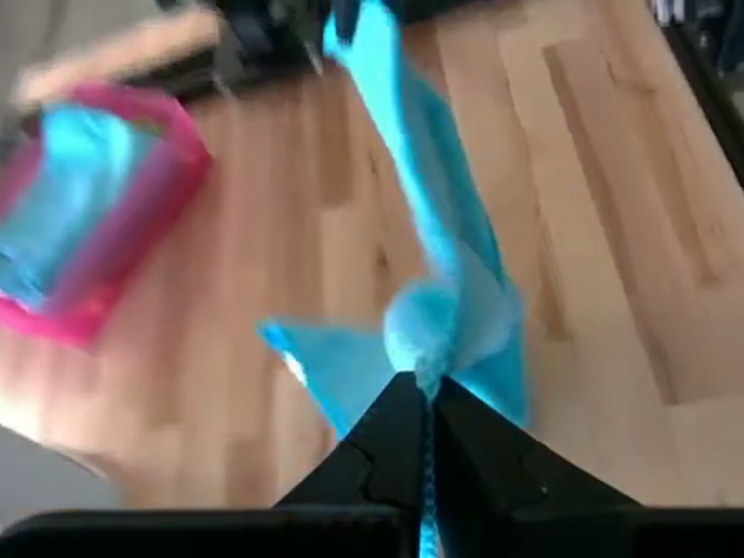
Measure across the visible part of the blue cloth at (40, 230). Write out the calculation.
True size: about 19.5 cm
Endpoints: (4, 295), (108, 114)
Apparent size = sqrt((108 - 4)^2 + (295 - 114)^2) = 209 px
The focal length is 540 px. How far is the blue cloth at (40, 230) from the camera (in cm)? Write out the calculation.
Distance from the camera = focal length * true size / apparent size = 540 * 19.5 / 209 = 50.4 cm
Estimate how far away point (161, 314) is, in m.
0.493
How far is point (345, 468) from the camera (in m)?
0.066
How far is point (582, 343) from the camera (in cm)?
36.3
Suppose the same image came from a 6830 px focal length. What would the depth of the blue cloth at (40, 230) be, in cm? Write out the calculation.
Distance from the camera = focal length * true size / apparent size = 6830 * 19.5 / 209 = 637.2 cm
